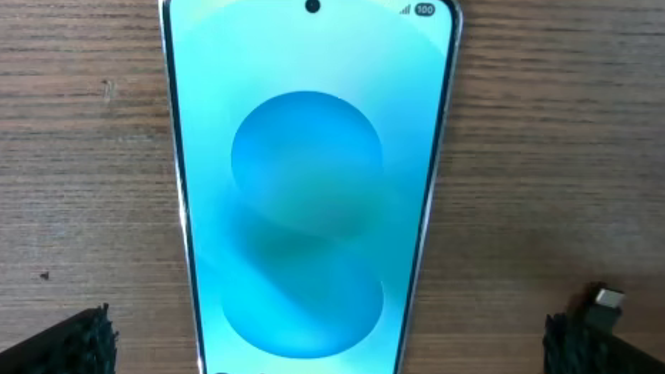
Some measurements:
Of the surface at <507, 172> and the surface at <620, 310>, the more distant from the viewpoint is the surface at <620, 310>.
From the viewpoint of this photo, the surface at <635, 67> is 12.4 cm away.
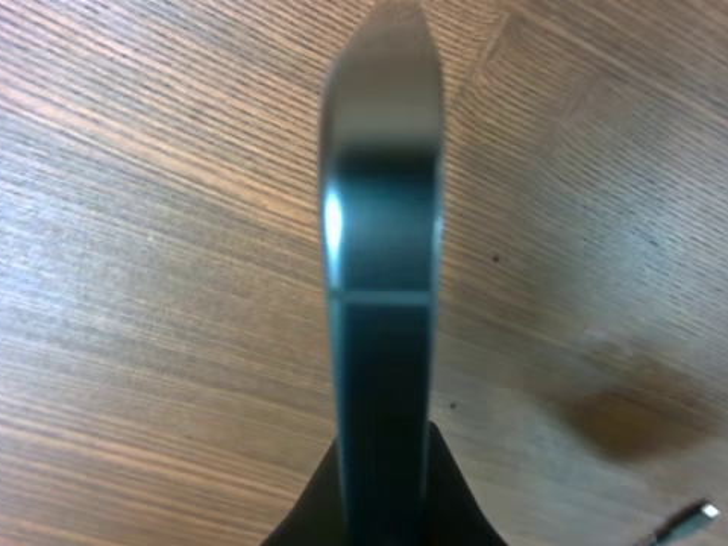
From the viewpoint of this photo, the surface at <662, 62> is 16.5 cm away.
